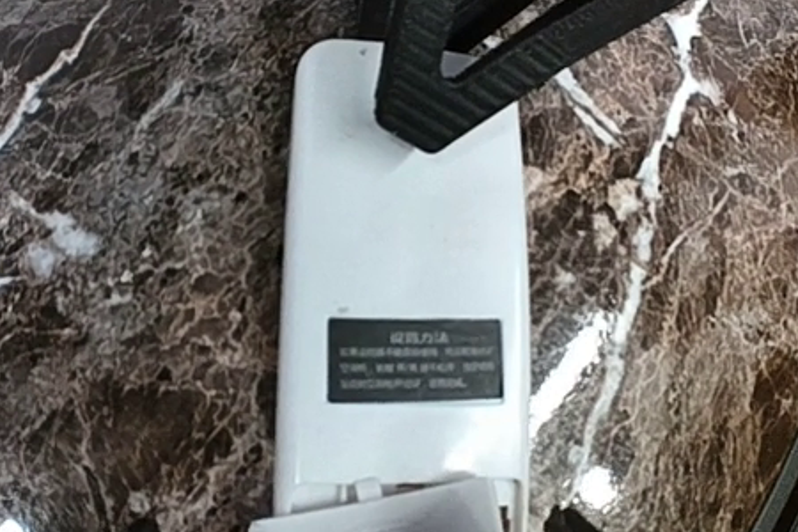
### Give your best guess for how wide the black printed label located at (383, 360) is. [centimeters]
The black printed label located at (383, 360): about 1.6 cm.

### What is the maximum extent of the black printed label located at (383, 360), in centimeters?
Estimated 3.6 cm.

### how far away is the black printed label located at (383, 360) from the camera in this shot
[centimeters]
It's about 11.8 cm away.

